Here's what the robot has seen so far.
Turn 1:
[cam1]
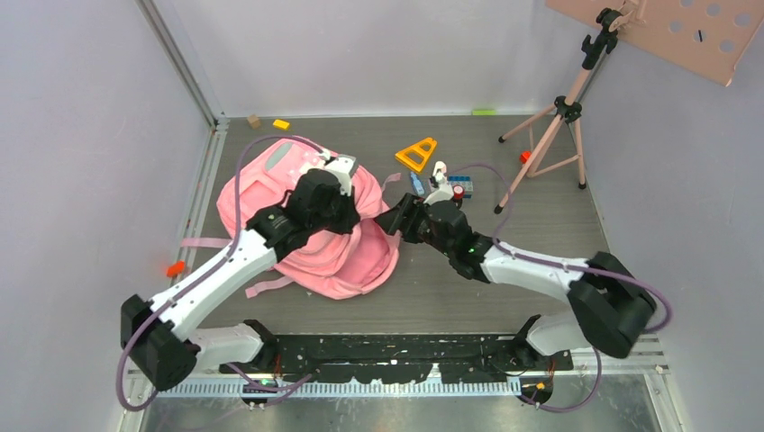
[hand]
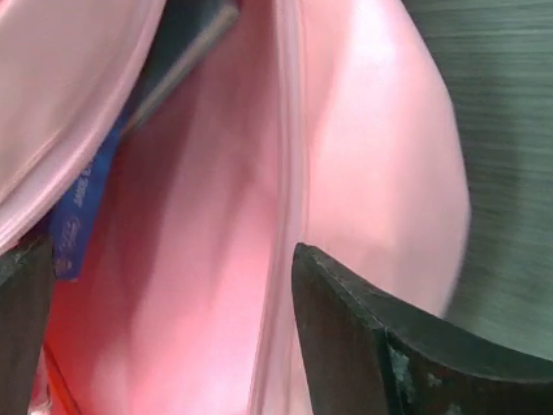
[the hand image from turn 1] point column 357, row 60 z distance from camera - 17.7 cm
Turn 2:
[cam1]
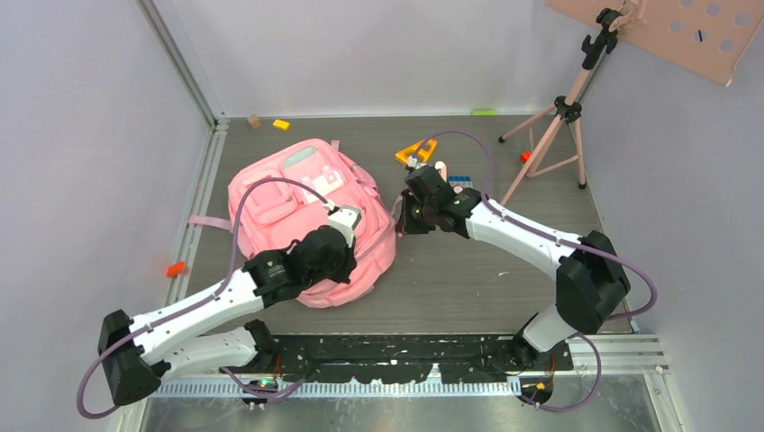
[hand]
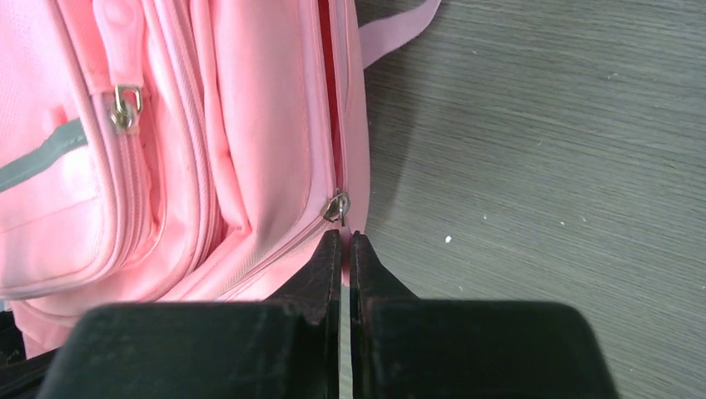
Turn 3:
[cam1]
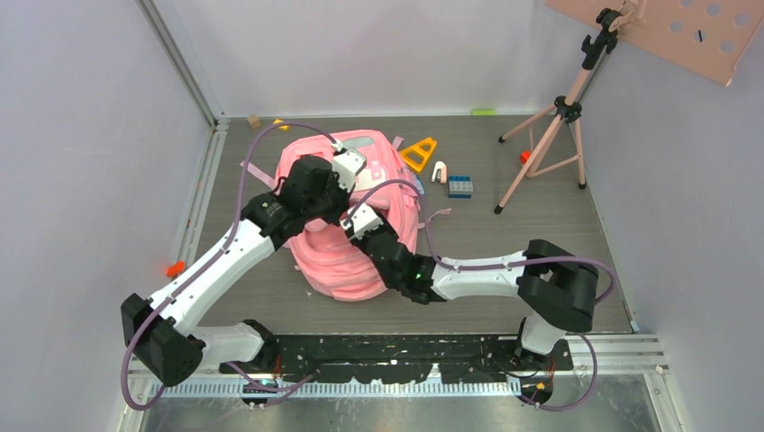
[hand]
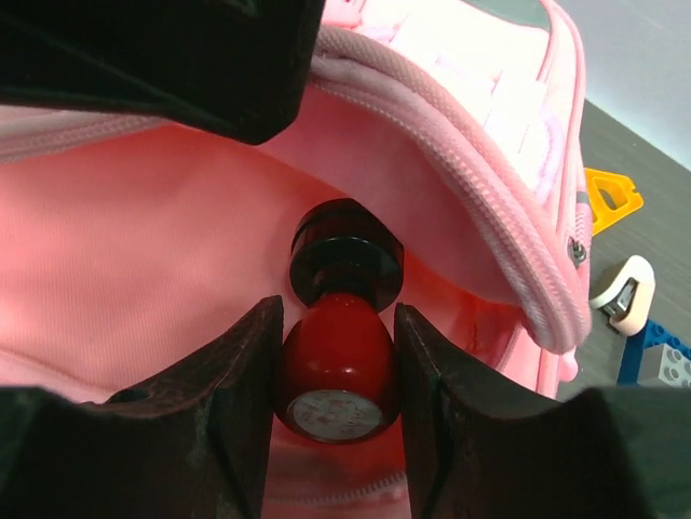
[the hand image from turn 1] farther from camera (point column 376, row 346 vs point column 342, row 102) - Point column 342, row 102
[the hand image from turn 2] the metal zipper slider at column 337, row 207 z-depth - 13.8 cm
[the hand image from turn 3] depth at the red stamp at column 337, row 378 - 11.5 cm
